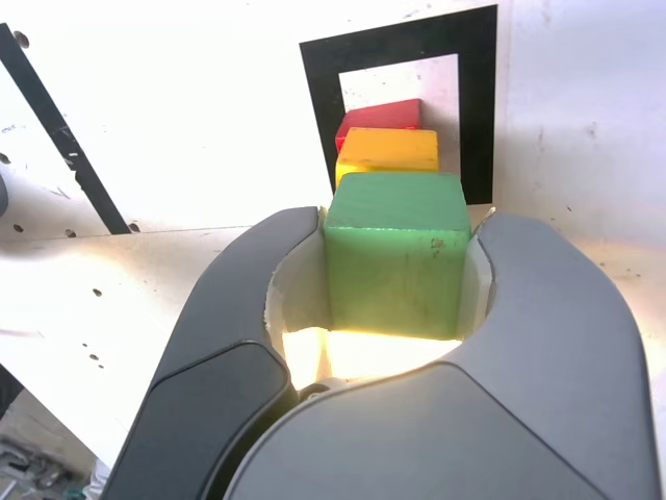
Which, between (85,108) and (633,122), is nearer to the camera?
(633,122)

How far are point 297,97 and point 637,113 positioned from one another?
0.176m

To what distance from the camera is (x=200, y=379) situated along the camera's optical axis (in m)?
0.070

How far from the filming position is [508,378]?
60 mm

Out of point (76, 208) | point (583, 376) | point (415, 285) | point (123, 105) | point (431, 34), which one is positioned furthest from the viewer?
point (76, 208)

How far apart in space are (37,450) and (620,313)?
3.556m

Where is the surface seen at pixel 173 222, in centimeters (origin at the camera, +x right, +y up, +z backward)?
(-11.8, 2.1, -30.5)

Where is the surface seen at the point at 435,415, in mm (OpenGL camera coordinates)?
(15, -23, -56)

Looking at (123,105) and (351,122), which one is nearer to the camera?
(351,122)

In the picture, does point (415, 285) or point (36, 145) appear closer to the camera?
point (415, 285)

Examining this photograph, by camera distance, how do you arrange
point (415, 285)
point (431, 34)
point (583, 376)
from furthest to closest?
point (431, 34) > point (415, 285) > point (583, 376)

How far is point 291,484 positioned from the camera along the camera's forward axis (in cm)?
5.1

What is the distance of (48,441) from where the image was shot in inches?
101.62

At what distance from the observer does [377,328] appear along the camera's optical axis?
120 millimetres

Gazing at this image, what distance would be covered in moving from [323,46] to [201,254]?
0.601 feet

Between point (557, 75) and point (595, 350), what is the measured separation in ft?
0.604

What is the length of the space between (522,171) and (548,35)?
0.070m

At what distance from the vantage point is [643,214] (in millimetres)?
232

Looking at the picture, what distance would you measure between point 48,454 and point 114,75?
11.061 ft

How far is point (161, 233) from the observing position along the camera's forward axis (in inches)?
12.40

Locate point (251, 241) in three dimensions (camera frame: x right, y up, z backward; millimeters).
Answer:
(-20, 2, -103)

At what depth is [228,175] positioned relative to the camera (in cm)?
27.0

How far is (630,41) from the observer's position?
0.607ft
